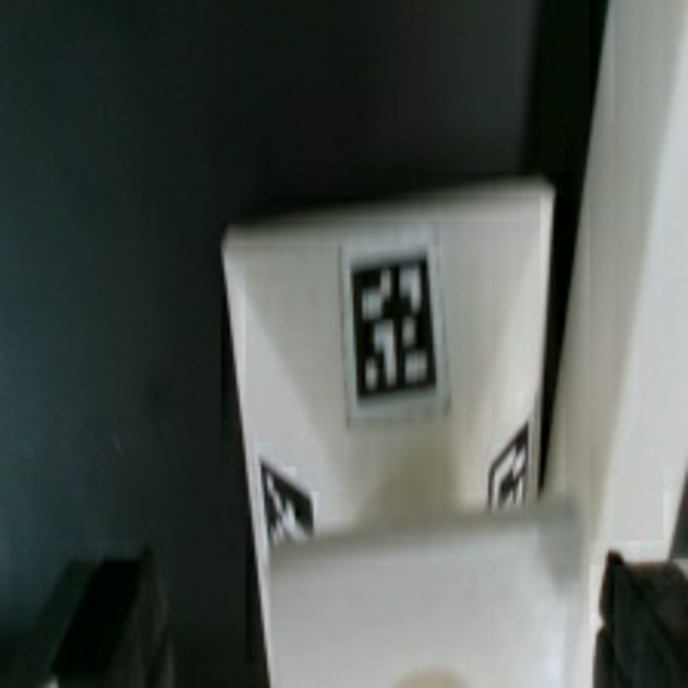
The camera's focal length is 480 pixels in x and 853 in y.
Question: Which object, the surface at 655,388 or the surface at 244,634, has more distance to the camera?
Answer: The surface at 244,634

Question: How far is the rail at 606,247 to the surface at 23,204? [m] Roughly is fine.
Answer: 0.15 metres

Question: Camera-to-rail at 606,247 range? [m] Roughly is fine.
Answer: 0.12 metres

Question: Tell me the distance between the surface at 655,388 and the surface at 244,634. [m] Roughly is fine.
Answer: 0.13 metres

